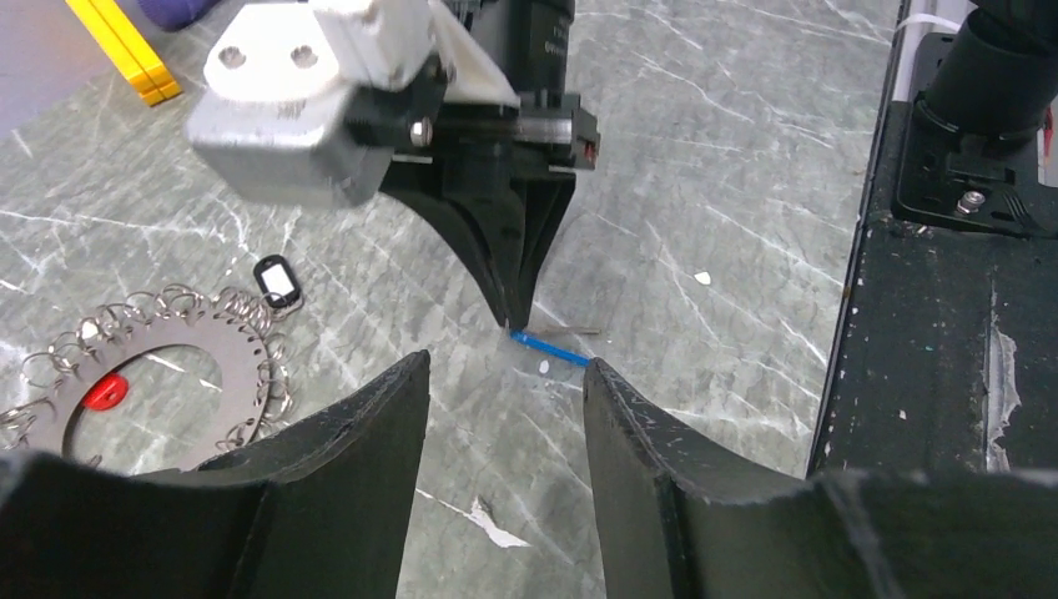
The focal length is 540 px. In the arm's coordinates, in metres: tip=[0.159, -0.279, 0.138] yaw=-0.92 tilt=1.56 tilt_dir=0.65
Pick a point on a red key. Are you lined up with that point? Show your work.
Red key: at (107, 392)
Going straight down, the gripper lands at: (546, 510)
Offset right in the picture ≈ -0.255 m
Offset up in the picture ≈ 0.071 m
Picture right, in the arm's axes = (cos(yaw), sin(yaw)) = (cos(-0.92), sin(-0.92)) = (0.606, -0.796)
Picture up, in the arm's axes = (-sin(yaw), cos(yaw)) = (0.796, 0.606)
Move = offset right * picture right + offset up * picture up = -0.255 * (0.606, -0.796) + 0.071 * (0.796, 0.606) = (-0.098, 0.246) m
New position = tip + move = (0.159, -0.279) + (-0.098, 0.246) = (0.061, -0.033) m
Distance to move = sqrt((-0.098)^2 + 0.246^2) = 0.265 m
Lined up (within 0.02 m)? 0.265 >= 0.02, so no
